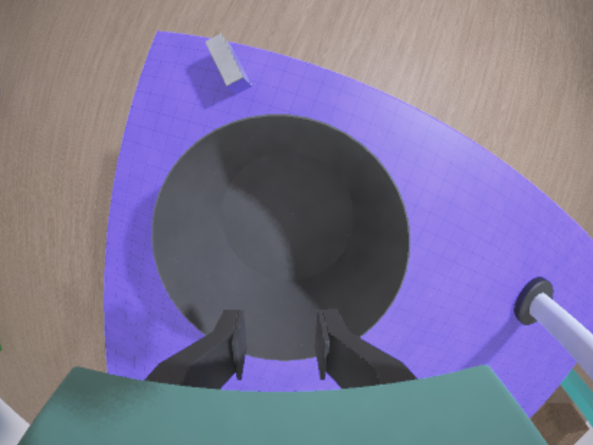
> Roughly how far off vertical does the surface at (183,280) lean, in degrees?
Approximately 7 deg.
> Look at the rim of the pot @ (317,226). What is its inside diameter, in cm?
Approximately 22 centimeters.
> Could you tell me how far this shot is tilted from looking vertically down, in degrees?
Approximately 15 deg.
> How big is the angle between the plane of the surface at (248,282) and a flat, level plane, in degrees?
Approximately 71 deg.
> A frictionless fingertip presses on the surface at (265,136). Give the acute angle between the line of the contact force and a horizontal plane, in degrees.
Approximately 14 deg.
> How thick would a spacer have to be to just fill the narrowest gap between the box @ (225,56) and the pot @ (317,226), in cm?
Approximately 7 centimeters.
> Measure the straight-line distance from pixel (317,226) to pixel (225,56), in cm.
Approximately 23 centimeters.
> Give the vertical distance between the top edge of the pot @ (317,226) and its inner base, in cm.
Approximately 12 centimeters.
